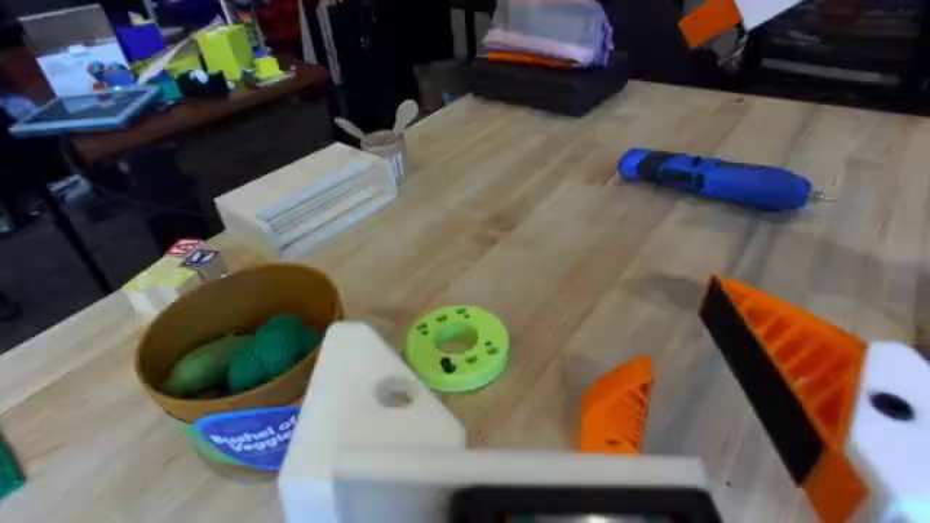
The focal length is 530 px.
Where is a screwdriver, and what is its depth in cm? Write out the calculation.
Location: (763, 188)
Edge pixels: (720, 199), (725, 160)
Size in pixels = √((725 − 720)² + (199 − 160)²) = 39 px
True size ≈ 4.4 cm
Depth = focal length × true size ÷ size in pixels = 530 × 4.4 ÷ 39 = 59.8 cm
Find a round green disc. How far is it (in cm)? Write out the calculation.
Location: (457, 349)
Edge pixels: (406, 349), (507, 349)
Size in pixels = 507 − 406 = 101 px
True size ≈ 8.5 cm
Depth = focal length × true size ÷ size in pixels = 530 × 8.5 ÷ 101 = 44.6 cm
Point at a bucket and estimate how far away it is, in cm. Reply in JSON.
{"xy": [237, 426], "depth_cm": 33.0}
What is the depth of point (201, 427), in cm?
33.0
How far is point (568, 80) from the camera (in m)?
0.826
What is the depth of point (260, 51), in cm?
164.7
